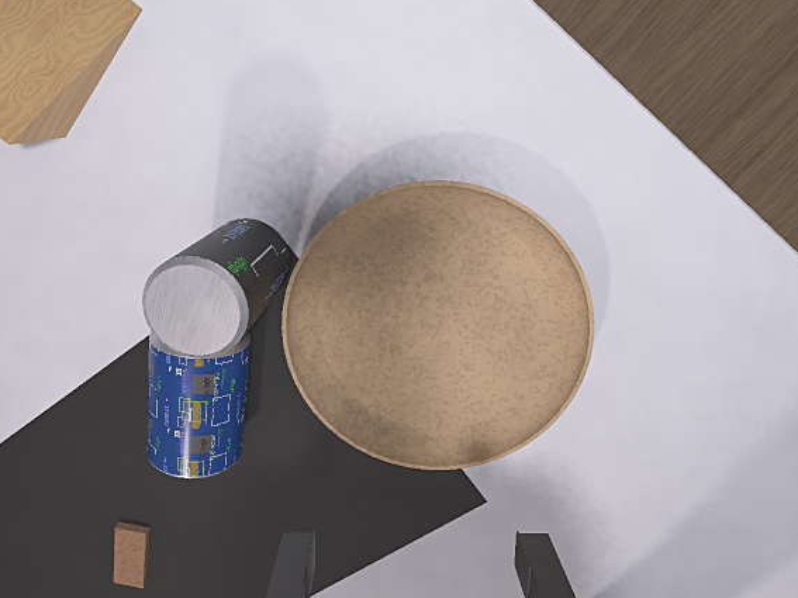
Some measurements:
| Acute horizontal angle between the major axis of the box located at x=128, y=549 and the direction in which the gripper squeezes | 81° |
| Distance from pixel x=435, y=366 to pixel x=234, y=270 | 19 centimeters |
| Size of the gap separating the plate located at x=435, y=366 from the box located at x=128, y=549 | 22 centimeters |
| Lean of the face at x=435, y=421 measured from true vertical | 89° |
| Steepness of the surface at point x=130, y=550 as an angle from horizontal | 0° |
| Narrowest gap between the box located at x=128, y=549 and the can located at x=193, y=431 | 12 centimeters |
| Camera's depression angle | 71° |
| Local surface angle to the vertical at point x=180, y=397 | 90° |
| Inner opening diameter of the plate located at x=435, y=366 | 23 centimeters |
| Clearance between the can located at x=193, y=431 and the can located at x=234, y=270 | 2 centimeters |
